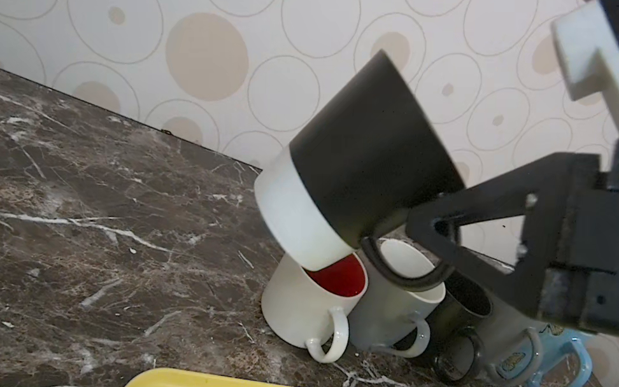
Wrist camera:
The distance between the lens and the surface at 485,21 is 621 mm.
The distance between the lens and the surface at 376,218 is 230 mm.
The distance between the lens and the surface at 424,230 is 215 mm.
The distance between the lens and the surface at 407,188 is 220 mm.
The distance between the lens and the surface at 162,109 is 621 mm.
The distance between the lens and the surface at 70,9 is 543 mm.
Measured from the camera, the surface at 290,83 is 633 mm away.
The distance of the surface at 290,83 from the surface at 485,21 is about 284 mm.
